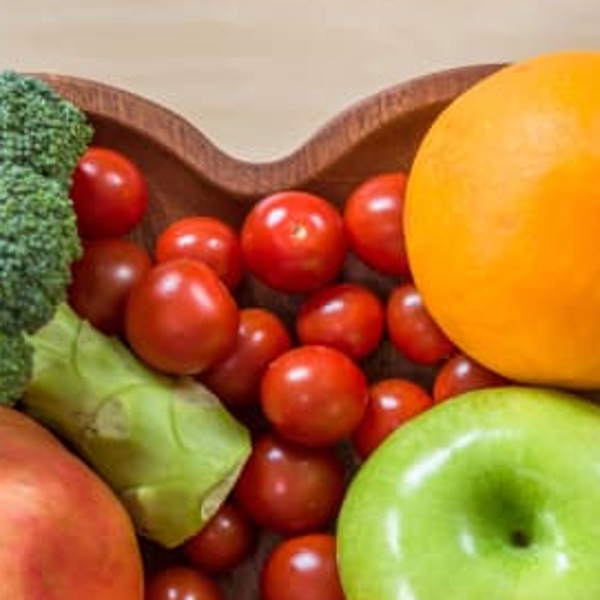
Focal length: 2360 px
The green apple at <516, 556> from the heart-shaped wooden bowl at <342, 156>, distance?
Close to 11.7 cm.

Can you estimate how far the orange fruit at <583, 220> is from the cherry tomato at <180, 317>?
About 9.6 cm.

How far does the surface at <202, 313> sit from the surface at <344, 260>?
Best guess: 5.3 cm.

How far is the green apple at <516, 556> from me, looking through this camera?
Somewhere near 52.5 cm.

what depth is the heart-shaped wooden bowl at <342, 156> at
It's 57.9 cm away.

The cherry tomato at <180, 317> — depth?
54.6 cm or so.

